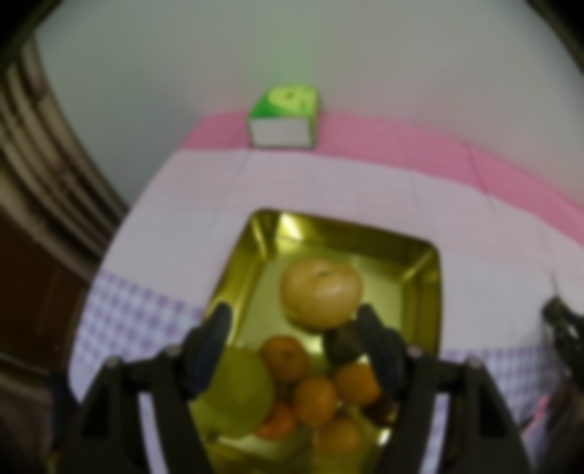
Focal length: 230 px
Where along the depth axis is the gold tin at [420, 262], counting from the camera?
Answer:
197 mm
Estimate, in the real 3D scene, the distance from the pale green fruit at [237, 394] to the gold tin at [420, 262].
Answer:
195 mm
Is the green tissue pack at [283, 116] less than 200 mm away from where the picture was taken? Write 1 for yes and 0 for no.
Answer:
0
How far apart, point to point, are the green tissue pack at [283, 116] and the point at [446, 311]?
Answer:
317 mm
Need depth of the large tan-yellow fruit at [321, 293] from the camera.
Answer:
150 mm
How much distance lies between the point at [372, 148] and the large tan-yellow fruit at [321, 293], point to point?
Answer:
276 mm
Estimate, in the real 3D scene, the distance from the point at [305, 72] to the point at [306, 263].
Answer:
355 mm
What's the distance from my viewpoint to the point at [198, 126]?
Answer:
398 mm
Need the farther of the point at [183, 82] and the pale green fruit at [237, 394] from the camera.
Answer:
The point at [183, 82]
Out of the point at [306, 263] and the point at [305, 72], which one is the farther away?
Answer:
The point at [305, 72]
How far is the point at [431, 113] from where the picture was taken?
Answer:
310 mm
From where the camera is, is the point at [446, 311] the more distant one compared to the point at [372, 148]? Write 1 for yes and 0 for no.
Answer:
0
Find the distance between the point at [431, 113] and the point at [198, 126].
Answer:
473 mm
